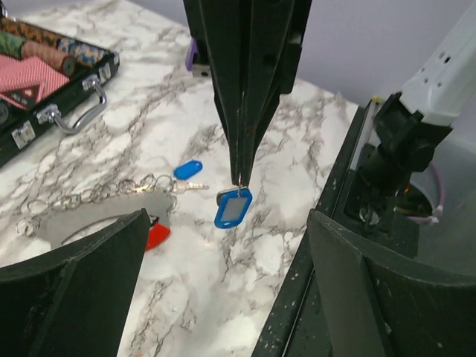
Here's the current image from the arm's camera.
Question: Distance between end-effector fingertips and the black tag at (25, 96)?
Answer: 42.3 cm.

Question: side-to-side offset of the light-blue-tagged key at (235, 201) from fingertips
Answer: Right by 0.3 cm.

Question: left or right for the blue tag at (194, 166)
Answer: Left.

Question: In the approach direction, what's the distance between the fingertips and the light-blue-tagged key at (235, 201)?
Answer: 3.7 cm.

Question: What's the approach-axis offset to the blue tag at (194, 166) from the fingertips?
Answer: 20.5 cm.

